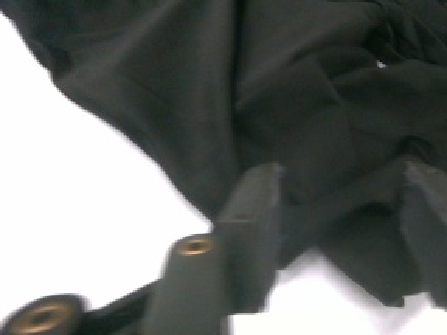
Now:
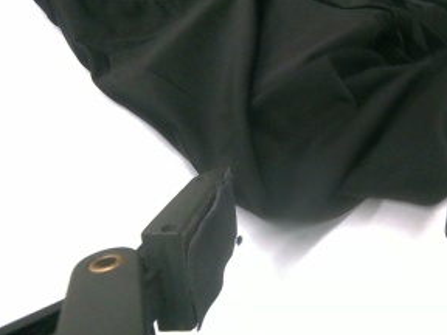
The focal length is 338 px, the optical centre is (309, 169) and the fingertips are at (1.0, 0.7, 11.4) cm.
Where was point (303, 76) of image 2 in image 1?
[289, 78]
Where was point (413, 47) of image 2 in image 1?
[404, 44]
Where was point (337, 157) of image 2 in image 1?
[328, 166]
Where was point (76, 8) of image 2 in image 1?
out of view
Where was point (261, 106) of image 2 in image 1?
[246, 110]
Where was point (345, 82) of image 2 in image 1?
[333, 84]
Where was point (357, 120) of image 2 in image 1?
[346, 124]
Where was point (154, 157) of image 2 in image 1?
[125, 166]
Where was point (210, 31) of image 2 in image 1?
[184, 25]
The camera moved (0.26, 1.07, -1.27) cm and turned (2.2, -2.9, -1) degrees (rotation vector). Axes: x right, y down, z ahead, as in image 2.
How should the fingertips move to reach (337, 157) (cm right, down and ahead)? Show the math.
In image 1: (328, 166)
Lens distortion: small
Without the rotation = (328, 166) rotated by (-2.2, 2.9, 1) degrees = (345, 179)
Parallax in y = 179 - 157 = 22 px
Pixels from centre = 179 - 169 = 10 px
Depth = (focal length * move down - pixels from centre * move ahead) / parallax = (338 * 1.07 - 10 * (-1.27)) / 22 = (361.66 - (-12.7)) / 22 = 374.36 / 22 = 17.0 cm
Right of the camera = (x - centre x) * depth / focal length = (337 - 309) * 17.0 / 338 = 1.4 cm
Down from the camera = (y - centre y) * depth / focal length = (157 - 169) * 17.0 / 338 = -0.6 cm
From the fingertips = (right, down, depth) - fingertips = (1.4, -0.6, 17.0) - (1.0, 0.7, 11.4) = (0.4, -1.3, 5.6) cm
Would closing now pinch that exact spot? no
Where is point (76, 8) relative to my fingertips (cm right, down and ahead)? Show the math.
In image 1: out of view, so can't triangulate
Depth by eye ≈ 20.4 cm
Right of the camera ≈ -14.2 cm
Down from the camera ≈ -9.8 cm
From the fingertips = (right, down, depth) - fingertips = (-14.2, -9.8, 20.4) - (1.0, 0.7, 11.4) = (-15.2, -10.5, 9.0) cm
Would closing now pinch that exact spot? no
